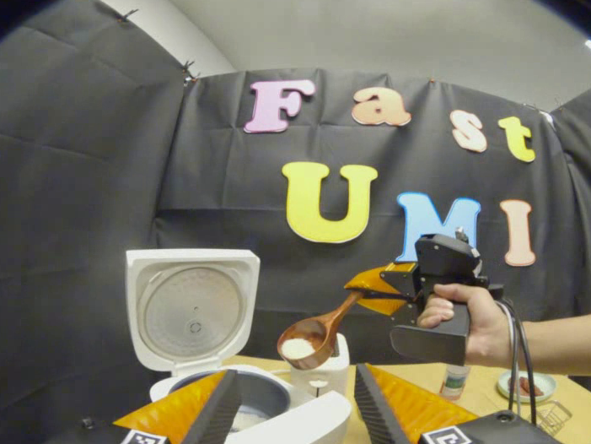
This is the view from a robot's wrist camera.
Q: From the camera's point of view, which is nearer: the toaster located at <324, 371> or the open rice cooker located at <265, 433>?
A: the open rice cooker
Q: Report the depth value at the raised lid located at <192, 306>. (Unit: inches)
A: 17.2 inches
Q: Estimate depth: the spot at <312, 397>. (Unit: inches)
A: 14.9 inches
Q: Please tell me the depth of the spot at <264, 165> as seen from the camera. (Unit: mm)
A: 1046 millimetres
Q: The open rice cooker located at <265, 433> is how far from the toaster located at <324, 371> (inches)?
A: 11.1 inches
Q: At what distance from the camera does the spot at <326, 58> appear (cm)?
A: 216.0 centimetres
